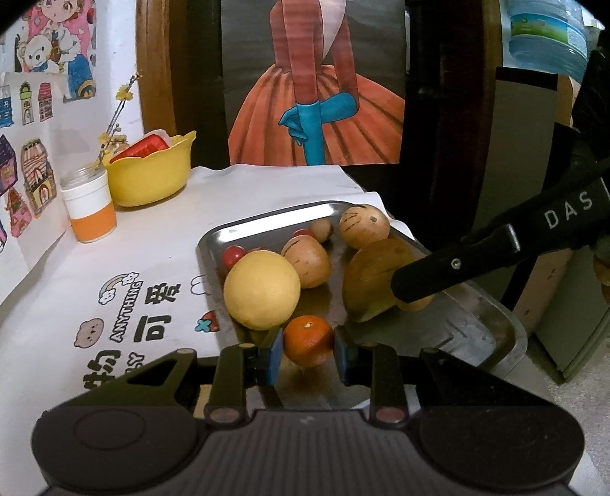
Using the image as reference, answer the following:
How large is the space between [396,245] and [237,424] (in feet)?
0.593

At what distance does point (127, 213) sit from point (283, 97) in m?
0.568

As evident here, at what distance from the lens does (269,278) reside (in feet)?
0.626

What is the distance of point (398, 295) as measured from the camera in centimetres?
13.7

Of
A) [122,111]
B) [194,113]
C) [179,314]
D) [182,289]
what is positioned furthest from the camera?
[194,113]

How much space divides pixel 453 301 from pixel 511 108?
673 millimetres

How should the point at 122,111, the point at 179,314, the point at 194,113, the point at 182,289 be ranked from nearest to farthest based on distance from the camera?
the point at 179,314 < the point at 182,289 < the point at 122,111 < the point at 194,113

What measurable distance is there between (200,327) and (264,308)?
0.215ft

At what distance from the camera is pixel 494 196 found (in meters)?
0.673

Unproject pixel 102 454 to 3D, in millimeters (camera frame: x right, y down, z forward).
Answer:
(-41, 38, 35)

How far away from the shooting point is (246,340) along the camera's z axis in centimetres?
19.4

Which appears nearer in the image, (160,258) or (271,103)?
(160,258)

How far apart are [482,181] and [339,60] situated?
568 mm

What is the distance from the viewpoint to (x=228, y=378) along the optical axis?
8.0 cm

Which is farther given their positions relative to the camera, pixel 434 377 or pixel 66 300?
pixel 66 300

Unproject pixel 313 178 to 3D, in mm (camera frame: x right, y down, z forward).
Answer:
(12, -162, 517)

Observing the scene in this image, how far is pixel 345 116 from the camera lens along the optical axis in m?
0.809

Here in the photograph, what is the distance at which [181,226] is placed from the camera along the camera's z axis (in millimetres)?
367

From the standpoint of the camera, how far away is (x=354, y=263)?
0.208 meters

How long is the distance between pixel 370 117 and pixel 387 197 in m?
0.314

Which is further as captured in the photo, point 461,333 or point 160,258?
point 160,258

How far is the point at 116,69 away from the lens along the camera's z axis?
1.321 ft

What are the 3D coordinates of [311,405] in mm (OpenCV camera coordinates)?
(3, 85, 157)
